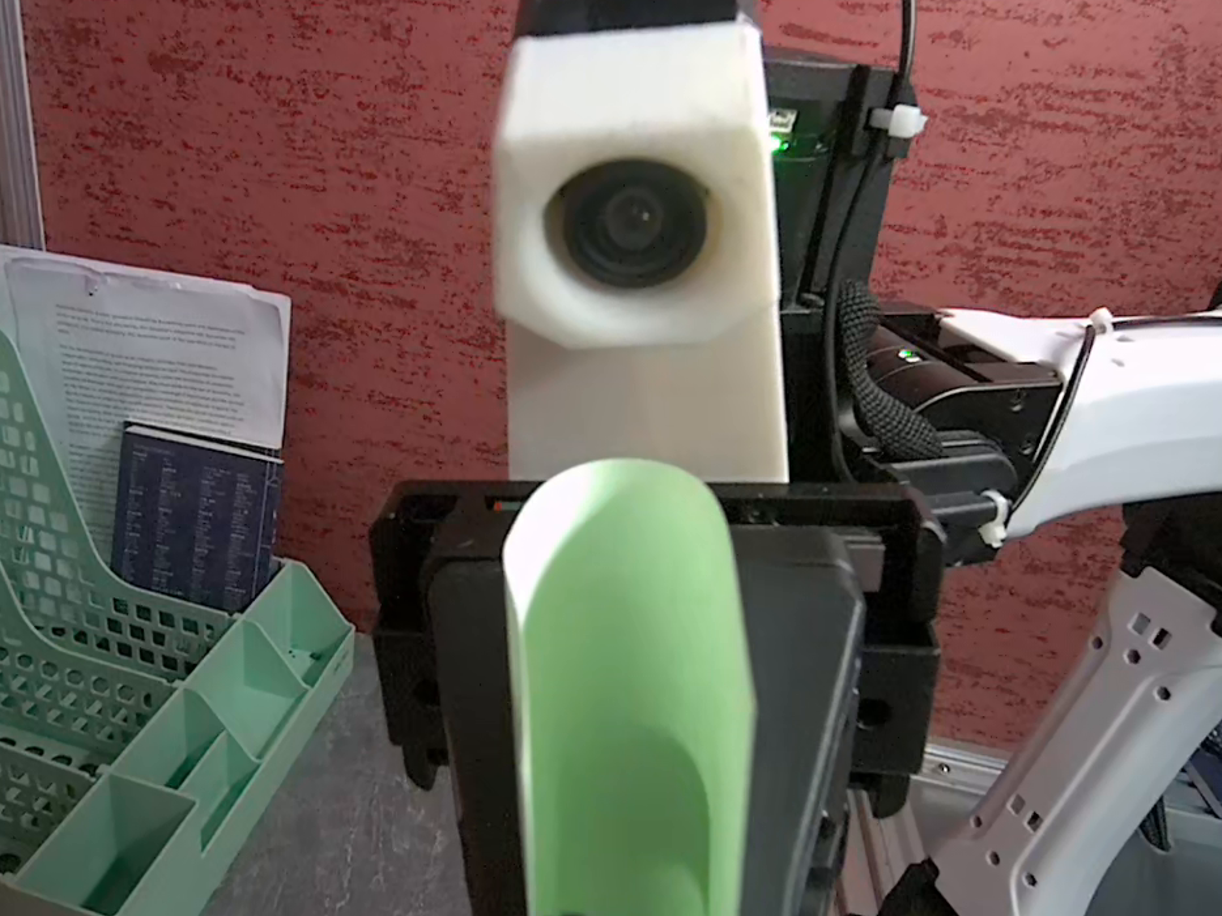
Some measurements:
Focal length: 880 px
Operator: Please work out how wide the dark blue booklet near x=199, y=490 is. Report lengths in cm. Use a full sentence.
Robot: The dark blue booklet near x=199, y=490 is approximately 13.1 cm in width.
